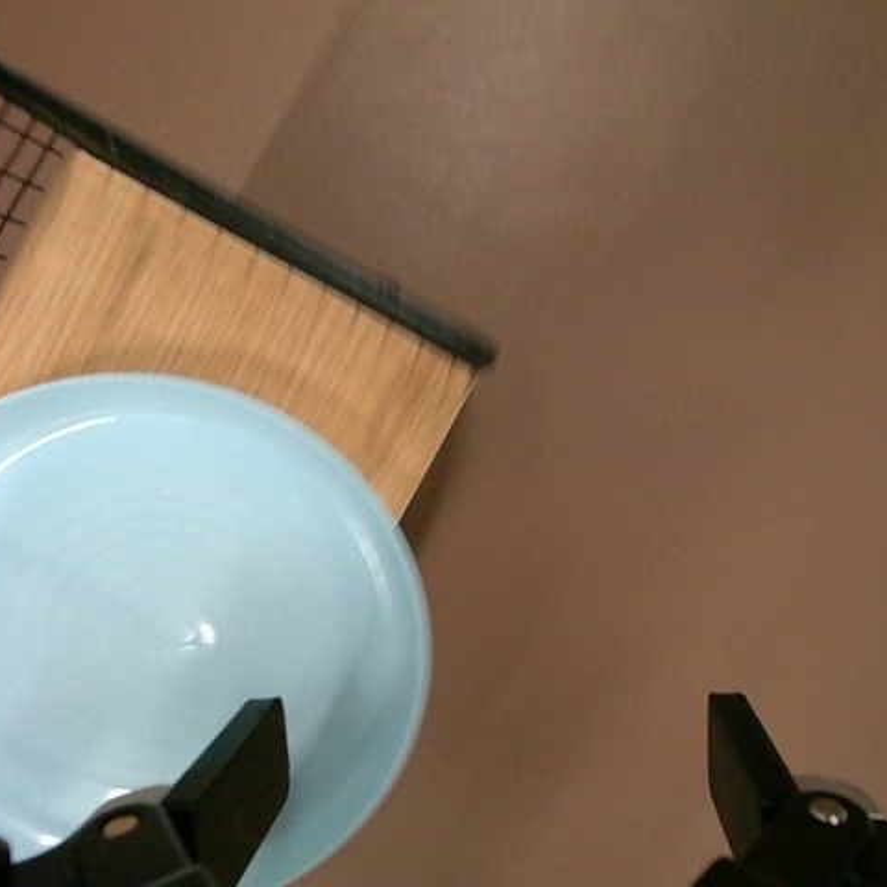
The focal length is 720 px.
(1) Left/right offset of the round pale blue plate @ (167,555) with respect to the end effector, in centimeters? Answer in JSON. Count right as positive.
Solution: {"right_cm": -11.8}
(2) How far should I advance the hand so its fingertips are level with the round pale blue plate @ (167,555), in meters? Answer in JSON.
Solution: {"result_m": 0.084}
